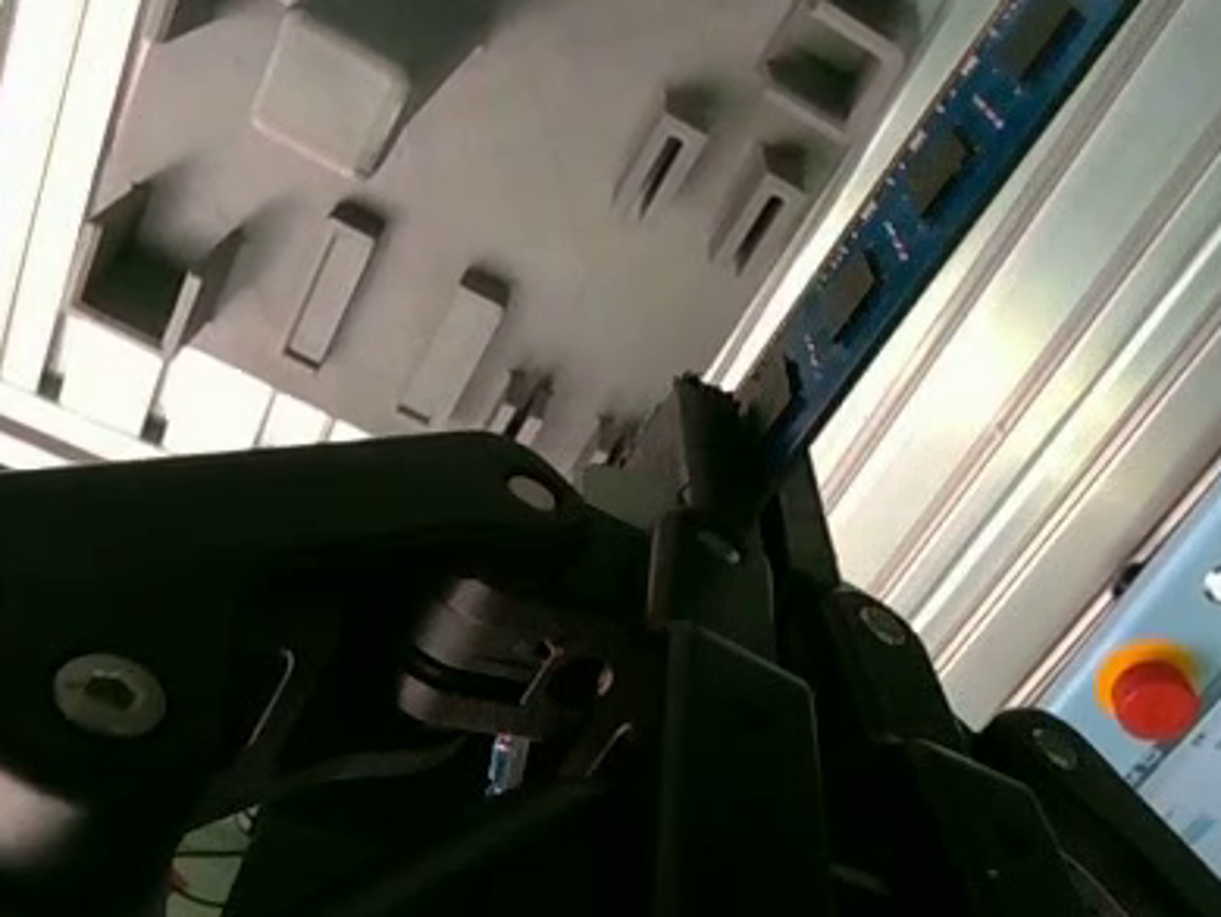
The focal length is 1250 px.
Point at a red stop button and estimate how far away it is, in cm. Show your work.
Position in the image: (1153, 696)
Edge pixels: (1136, 665), (1173, 738)
Size in the image = sqrt((1173 - 1136)^2 + (738 - 665)^2) = 82 px
True size ≈ 3.0 cm
Distance = focal length * true size / size in the image = 1250 * 3.0 / 82 = 45.7 cm
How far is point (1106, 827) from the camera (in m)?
0.12
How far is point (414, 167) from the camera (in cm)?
40.2
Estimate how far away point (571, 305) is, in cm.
42.5
